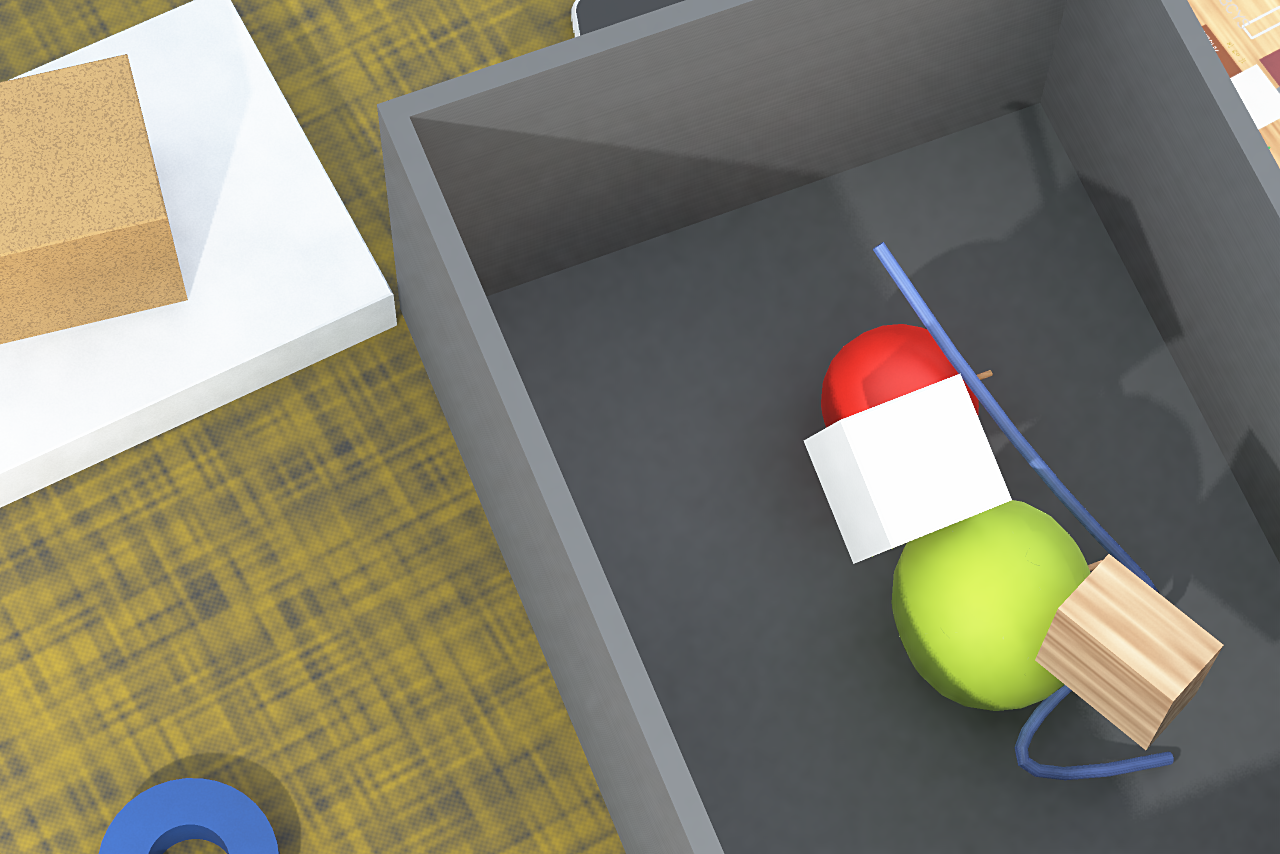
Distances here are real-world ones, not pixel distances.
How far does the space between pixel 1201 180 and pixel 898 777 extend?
260mm

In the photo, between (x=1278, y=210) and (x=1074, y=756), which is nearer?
(x=1278, y=210)

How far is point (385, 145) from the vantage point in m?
1.197

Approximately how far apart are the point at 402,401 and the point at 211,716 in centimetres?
15.5

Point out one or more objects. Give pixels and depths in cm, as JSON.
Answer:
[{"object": "block", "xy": [1127, 651], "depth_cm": 114.8}]

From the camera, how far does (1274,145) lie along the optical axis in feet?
7.025

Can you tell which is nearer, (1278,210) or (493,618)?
(1278,210)

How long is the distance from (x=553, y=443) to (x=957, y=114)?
0.226m

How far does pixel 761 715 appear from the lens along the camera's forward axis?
1.260 meters

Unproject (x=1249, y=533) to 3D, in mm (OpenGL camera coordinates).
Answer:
(248, -43, -1296)

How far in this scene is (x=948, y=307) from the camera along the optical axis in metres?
1.336

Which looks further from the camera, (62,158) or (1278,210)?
(62,158)

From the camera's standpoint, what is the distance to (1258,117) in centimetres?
215.0

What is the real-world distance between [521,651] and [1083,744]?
0.740ft

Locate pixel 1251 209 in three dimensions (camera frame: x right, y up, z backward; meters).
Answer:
(0.228, 0.081, -1.190)

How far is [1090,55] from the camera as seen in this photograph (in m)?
1.297

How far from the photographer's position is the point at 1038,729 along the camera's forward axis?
1260 mm

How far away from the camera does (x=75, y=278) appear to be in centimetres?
125.7
